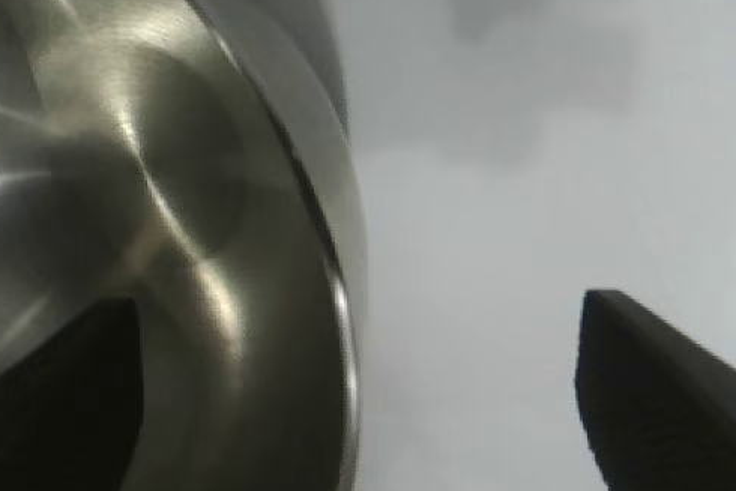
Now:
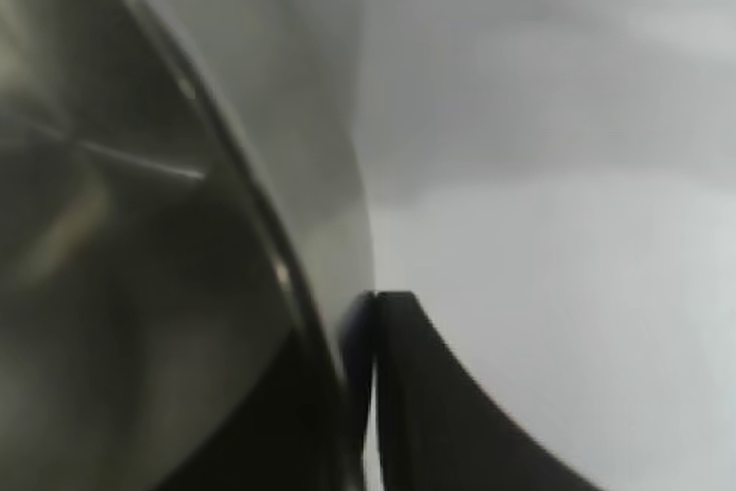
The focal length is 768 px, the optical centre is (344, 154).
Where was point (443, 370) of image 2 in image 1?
on the gripper
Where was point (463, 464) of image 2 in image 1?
on the gripper
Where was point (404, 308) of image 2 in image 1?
on the gripper
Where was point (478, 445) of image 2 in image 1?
on the gripper
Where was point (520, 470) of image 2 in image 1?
on the gripper
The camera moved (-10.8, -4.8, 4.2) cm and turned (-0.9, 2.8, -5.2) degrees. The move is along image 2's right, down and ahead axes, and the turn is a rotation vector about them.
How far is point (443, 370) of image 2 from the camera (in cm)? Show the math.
Match in image 1: it moves with the camera, so can't triangulate
Depth ~ 9.3 cm
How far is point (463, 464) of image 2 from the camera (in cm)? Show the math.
Match in image 1: it moves with the camera, so can't triangulate
Depth ~ 7.3 cm
